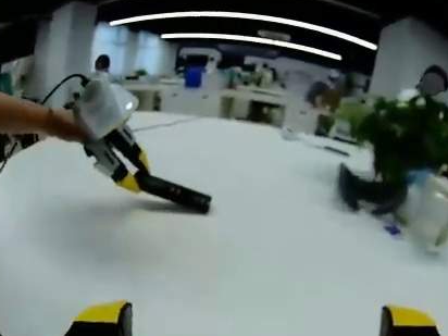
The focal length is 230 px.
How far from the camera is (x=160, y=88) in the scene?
2.61 metres

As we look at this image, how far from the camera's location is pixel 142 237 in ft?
1.06

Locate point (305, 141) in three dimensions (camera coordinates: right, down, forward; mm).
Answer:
(340, -116, 933)

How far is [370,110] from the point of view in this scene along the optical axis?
50.5cm

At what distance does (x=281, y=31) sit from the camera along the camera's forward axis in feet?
11.96

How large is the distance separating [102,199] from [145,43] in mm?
4480

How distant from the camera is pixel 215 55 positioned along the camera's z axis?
3.81 metres

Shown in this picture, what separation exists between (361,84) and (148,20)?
412.7 centimetres

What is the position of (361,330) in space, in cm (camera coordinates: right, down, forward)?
(16.0, 19.2, 18.6)

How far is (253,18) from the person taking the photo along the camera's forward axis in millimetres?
3534

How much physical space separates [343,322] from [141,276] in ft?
0.85

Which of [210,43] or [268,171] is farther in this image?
[210,43]

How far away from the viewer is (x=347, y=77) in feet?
11.41

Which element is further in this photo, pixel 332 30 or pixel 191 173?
pixel 332 30

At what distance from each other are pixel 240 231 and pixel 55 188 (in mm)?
419

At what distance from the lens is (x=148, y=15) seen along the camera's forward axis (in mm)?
3553

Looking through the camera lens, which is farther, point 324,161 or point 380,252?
point 324,161
